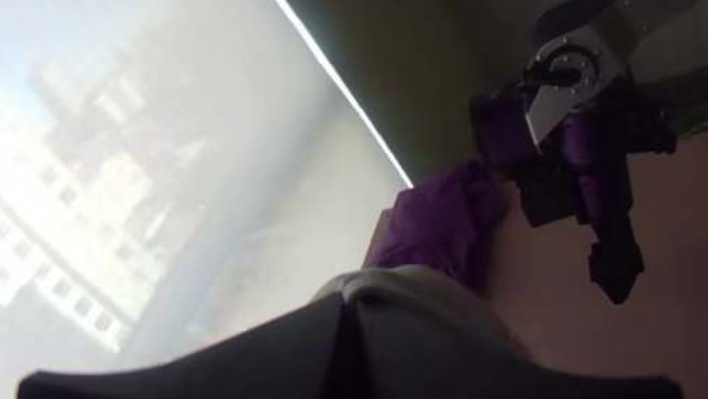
The camera is separated from pixel (319,113) by 41.2 inches.
The camera sees pixel (121,10) at a depth of 27.5 inches.
Judging by eye, pixel (210,88) is 32.8 inches from the camera.
Of pixel (680,363) and pixel (145,9), the shallower in depth is pixel (680,363).
When pixel (447,70) and pixel (42,328) are compared by camera distance, the farther is pixel (447,70).
The segment joining pixel (42,328) and pixel (319,113) has a length of 28.3 inches.
The direct distance between pixel (145,9) and pixel (447,70) works out to 45.5 inches.
